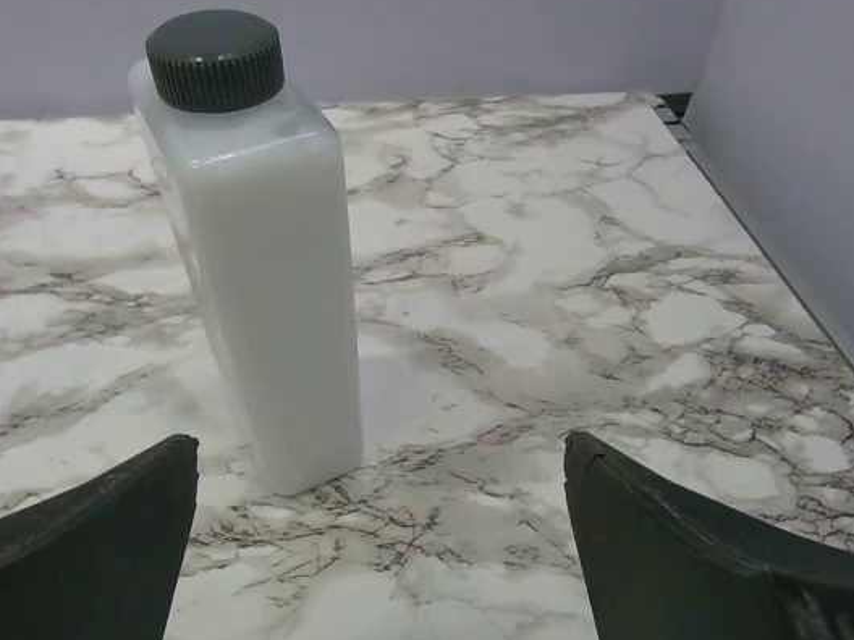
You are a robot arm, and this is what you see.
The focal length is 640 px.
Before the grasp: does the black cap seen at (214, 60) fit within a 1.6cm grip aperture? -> No
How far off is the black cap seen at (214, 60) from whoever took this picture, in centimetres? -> About 16.0cm
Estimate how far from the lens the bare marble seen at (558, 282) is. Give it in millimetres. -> About 374mm
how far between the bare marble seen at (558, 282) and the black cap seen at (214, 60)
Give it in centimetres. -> About 25.7cm
